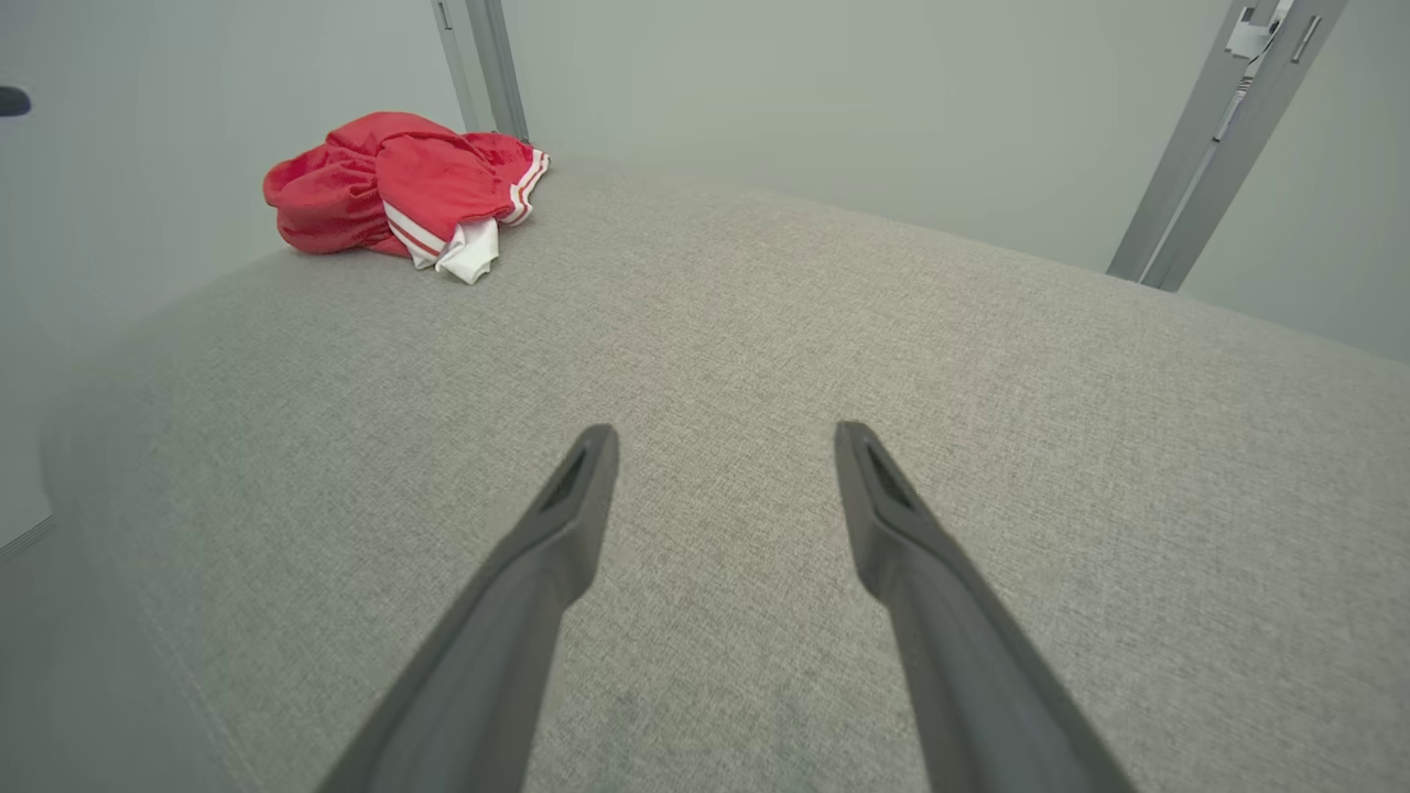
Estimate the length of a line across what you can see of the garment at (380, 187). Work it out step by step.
Physical span ≈ 18.7 cm
Edges: (274, 167), (527, 215)
Apparent span = √((527 − 274)² + (215 − 167)²) = 258 px
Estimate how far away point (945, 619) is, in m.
0.07
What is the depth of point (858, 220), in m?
0.42
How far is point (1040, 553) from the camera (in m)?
0.19
